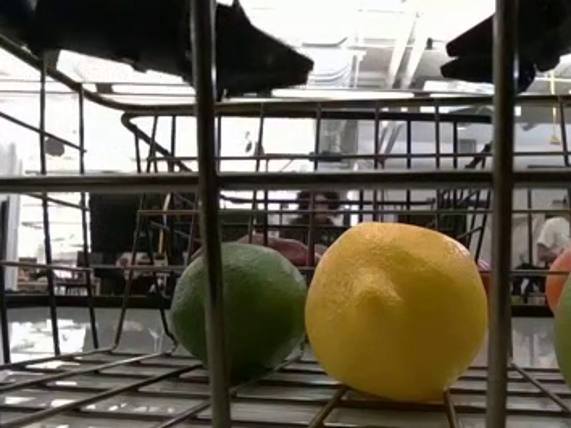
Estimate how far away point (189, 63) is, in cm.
36.8
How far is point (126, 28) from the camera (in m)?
0.403
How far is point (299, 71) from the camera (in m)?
0.426
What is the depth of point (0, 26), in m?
0.405
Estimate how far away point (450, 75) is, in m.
0.509
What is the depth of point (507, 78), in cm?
51.1
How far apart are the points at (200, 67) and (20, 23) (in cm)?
16.5
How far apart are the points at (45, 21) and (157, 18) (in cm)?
8.2
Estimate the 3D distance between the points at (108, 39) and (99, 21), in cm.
1.4
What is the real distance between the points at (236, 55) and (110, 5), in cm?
10.1
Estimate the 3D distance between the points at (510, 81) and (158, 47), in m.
0.322
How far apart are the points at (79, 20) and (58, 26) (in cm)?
1.7
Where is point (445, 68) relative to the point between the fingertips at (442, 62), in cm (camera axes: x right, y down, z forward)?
0.8, -0.2, 2.5
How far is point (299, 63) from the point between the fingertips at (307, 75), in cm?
3.1
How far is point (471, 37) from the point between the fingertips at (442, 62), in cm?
4.1
